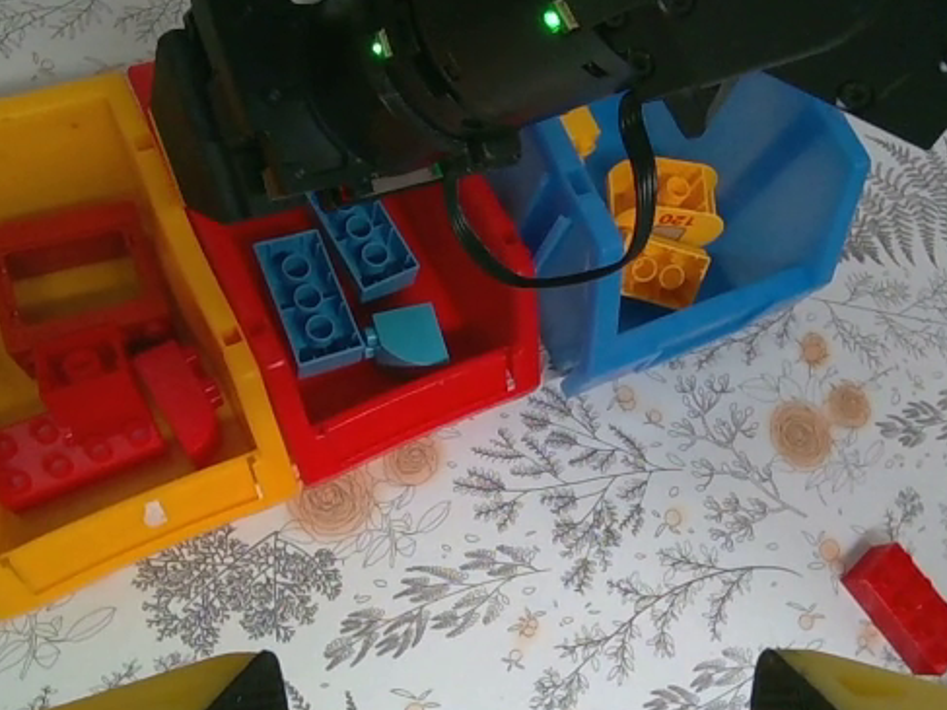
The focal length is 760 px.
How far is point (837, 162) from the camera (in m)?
0.35
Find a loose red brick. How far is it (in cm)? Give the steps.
Position in the image: (907, 609)
Endpoints: (881, 632), (935, 588)
Apparent size = √((935 - 881)² + (632 - 588)²) = 70 px
Real size ≈ 3.6 cm
Distance = focal length × real size / apparent size = 760 × 3.6 / 70 = 39.1 cm
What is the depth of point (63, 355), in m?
0.31
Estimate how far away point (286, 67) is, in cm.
21.8
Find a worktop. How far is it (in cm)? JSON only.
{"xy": [654, 504], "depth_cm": 39.2}
